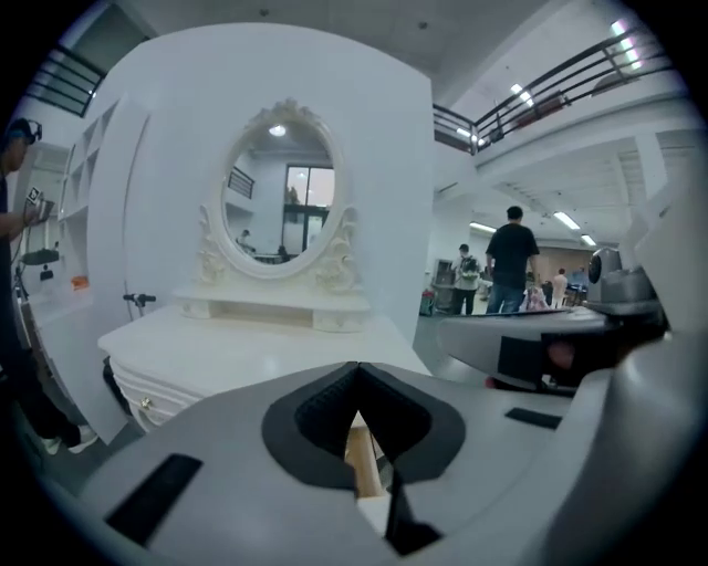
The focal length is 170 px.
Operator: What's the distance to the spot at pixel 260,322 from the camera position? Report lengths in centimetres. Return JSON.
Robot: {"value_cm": 52.7}
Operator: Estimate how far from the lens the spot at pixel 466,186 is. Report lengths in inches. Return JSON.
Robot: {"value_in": 87.3}
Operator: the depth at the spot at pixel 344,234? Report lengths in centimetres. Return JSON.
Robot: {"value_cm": 58.1}
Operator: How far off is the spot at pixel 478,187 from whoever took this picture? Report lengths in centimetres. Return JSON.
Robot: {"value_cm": 212.2}
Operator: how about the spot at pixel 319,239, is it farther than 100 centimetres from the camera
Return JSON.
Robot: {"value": false}
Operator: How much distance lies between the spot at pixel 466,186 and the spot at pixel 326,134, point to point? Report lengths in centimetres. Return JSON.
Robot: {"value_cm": 276.7}
